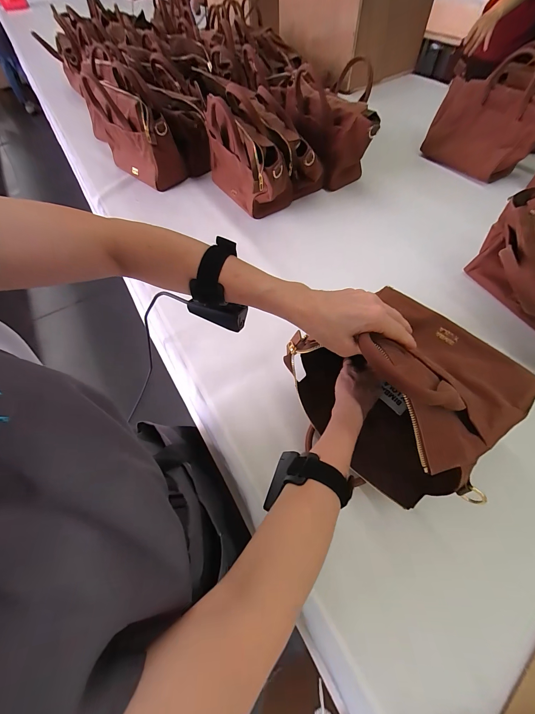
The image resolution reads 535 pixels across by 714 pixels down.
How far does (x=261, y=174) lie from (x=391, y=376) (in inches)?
22.62

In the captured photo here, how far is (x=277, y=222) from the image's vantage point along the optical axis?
2.563 feet

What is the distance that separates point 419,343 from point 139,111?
850 millimetres

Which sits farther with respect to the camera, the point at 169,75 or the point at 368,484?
the point at 169,75

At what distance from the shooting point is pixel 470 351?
38.4 cm

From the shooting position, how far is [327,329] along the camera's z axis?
0.938ft

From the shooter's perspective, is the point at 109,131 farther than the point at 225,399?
Yes

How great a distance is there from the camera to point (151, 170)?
0.815 m

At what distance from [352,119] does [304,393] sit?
711mm

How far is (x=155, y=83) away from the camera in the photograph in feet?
2.784

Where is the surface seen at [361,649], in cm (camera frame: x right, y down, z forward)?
(10.6, 32.9, 32.6)

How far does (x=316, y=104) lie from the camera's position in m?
0.757

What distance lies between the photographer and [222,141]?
0.705 metres

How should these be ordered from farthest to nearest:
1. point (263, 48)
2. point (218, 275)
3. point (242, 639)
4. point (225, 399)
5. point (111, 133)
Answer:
point (263, 48) → point (111, 133) → point (225, 399) → point (218, 275) → point (242, 639)

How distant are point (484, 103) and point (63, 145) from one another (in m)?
1.450

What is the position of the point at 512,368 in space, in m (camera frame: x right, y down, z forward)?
(0.305, 0.013, 0.355)

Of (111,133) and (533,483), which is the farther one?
(111,133)

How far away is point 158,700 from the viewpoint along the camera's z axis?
14.0 cm

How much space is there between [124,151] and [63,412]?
3.227 ft

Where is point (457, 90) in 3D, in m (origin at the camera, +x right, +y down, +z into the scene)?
(0.547, -0.767, 0.806)

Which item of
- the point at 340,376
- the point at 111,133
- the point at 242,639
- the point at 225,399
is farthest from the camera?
the point at 111,133

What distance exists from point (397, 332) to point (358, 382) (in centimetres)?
8.1

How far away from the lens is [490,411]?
32.0 cm
